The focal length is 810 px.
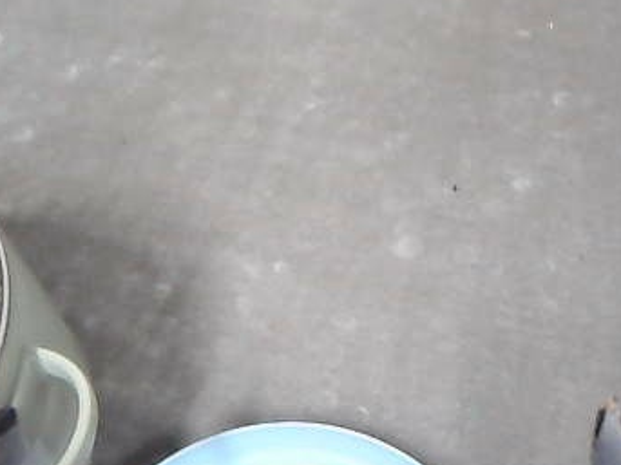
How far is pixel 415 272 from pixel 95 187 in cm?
21.5

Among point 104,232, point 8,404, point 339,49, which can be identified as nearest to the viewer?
point 8,404

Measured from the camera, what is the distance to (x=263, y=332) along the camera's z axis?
1.483ft

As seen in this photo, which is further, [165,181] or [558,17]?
[558,17]

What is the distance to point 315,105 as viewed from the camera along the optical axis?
0.567m

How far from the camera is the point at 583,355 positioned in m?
0.430

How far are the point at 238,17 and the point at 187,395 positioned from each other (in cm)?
32.4

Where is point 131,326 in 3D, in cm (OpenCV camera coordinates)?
(-10.1, 5.3, 46.0)

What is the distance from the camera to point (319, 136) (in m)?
0.547

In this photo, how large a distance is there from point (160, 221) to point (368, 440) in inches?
8.09

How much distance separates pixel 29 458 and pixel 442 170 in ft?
1.034

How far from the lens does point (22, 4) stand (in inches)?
25.96

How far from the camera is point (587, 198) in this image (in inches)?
19.61

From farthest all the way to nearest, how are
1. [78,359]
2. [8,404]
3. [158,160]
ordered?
1. [158,160]
2. [78,359]
3. [8,404]

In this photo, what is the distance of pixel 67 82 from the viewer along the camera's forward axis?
1.960 feet

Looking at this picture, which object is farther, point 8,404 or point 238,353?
point 238,353

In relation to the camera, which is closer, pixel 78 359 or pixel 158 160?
pixel 78 359

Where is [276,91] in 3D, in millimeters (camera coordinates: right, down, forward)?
(-24, -99, 579)

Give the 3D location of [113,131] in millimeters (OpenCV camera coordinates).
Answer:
(-135, -69, 563)

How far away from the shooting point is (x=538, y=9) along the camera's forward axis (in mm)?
616

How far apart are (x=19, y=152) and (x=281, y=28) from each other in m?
0.213

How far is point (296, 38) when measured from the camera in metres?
0.612

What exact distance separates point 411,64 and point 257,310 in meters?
0.229
